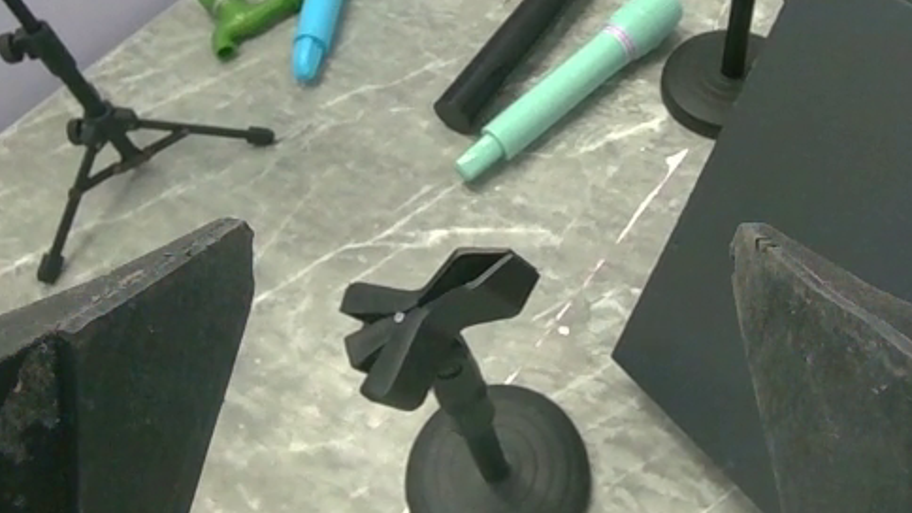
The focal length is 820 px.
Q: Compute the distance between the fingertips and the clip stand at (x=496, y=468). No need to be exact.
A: The gap between the jaw tips and the clip stand at (x=496, y=468) is about 349 millimetres.
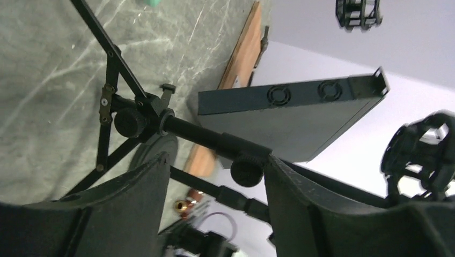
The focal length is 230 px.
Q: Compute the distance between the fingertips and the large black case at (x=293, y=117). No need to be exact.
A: The gap between the jaw tips and the large black case at (x=293, y=117) is about 276 millimetres.
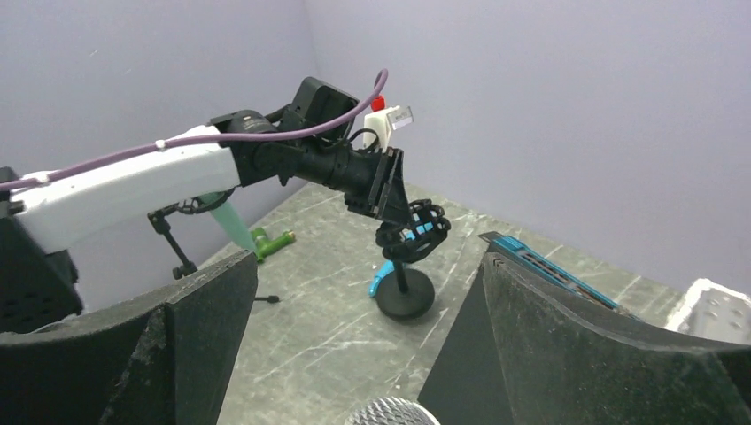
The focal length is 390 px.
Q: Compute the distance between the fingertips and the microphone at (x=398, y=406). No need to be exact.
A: The gap between the jaw tips and the microphone at (x=398, y=406) is about 81 millimetres.
